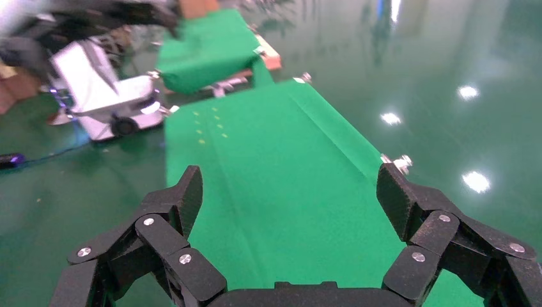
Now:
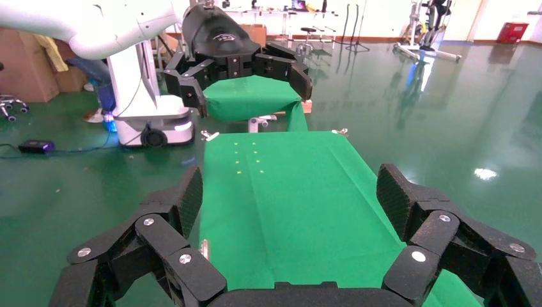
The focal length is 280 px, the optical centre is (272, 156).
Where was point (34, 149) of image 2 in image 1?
[2, 165]
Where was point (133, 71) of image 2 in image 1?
[81, 63]
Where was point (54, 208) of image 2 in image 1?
[38, 218]
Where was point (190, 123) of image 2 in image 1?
[157, 103]
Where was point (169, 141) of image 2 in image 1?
[141, 126]
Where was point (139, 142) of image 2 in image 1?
[110, 134]
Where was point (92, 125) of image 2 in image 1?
[60, 126]
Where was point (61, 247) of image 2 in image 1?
[53, 254]
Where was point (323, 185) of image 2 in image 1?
[290, 138]
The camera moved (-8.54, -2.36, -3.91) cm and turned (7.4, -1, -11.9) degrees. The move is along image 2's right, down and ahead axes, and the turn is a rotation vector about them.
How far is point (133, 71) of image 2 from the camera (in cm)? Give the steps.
In image 1: (81, 63)
Lens distortion: small
Without the rotation = (81, 63) rotated by (-7.4, 1, 11.9) degrees = (114, 68)
Parallax in x = 114 - 133 = -19 px
Pixels from centre = 114 - 272 = -158 px
Depth = (focal length · move right - pixels from centre · move ahead) / parallax = (280 · (-8.54) - (-158) · (-3.91)) / (-19) = (-2391.2 - 617.78) / (-19) = -3008.98 / (-19) = 158.4 cm
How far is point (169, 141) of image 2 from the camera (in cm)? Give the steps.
In image 1: (141, 126)
Lens distortion: small
Without the rotation = (141, 126) rotated by (-7.4, 1, 11.9) degrees = (153, 137)
Parallax in x = 153 - 169 = -16 px
Pixels from centre = 153 - 272 = -119 px
Depth = (focal length · move right - pixels from centre · move ahead) / parallax = (280 · (-8.54) - (-119) · (-3.91)) / (-16) = (-2391.2 - 465.29) / (-16) = -2856.49 / (-16) = 178.5 cm
